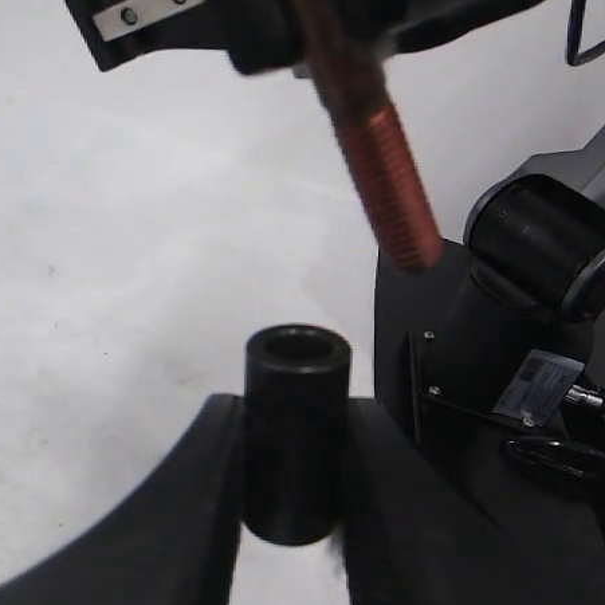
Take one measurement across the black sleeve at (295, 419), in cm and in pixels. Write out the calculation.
True size ≈ 3.7 cm
Edge pixels: (291, 546), (299, 324)
Size in pixels = √((299 - 291)² + (546 - 324)²) = 222 px
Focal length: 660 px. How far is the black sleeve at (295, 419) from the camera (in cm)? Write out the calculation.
Distance from the camera = focal length · true size / size in pixels = 660 · 3.7 / 222 = 11.0 cm
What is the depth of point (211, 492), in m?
0.086
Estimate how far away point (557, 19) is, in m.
0.609
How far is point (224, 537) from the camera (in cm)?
9.8
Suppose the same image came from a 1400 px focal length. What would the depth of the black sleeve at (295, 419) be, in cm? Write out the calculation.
Distance from the camera = focal length · true size / size in pixels = 1400 · 3.7 / 222 = 23.3 cm
